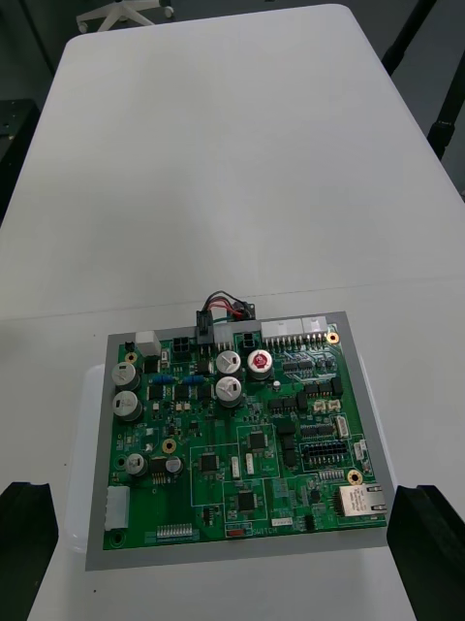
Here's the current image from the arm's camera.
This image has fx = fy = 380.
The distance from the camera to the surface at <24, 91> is 2.397m.
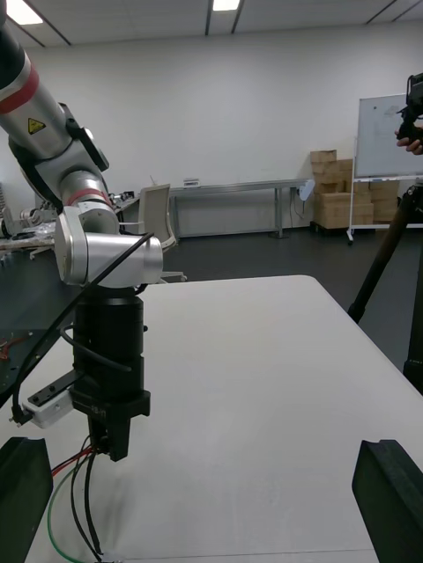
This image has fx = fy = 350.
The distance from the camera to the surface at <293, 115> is 4.901m.
